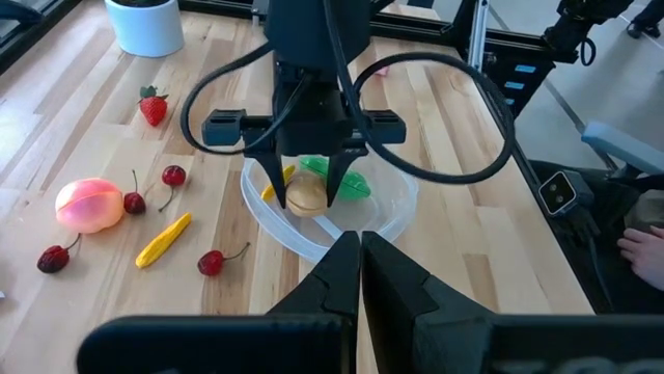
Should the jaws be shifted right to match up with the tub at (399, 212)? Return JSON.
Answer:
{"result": true}
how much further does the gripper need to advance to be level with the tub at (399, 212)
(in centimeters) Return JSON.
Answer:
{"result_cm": 27.3}
